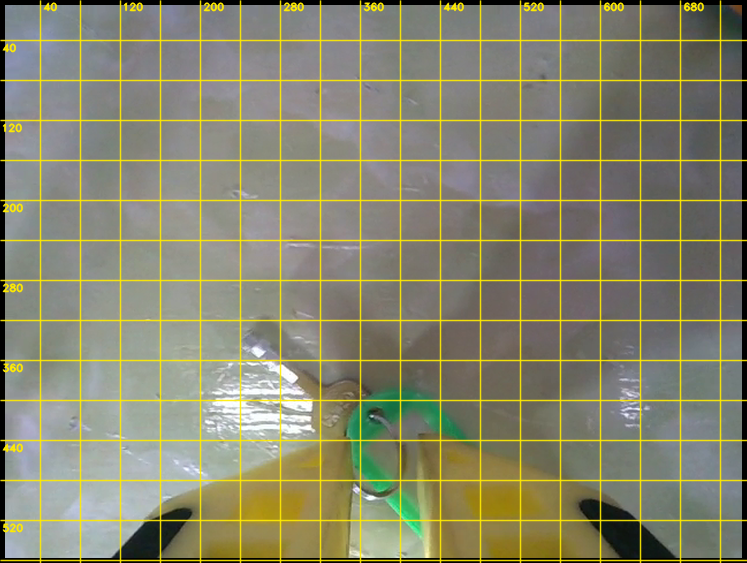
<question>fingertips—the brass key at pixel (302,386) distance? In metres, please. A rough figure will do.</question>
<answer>0.02</answer>
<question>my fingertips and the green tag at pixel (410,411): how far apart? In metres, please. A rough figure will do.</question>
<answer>0.01</answer>
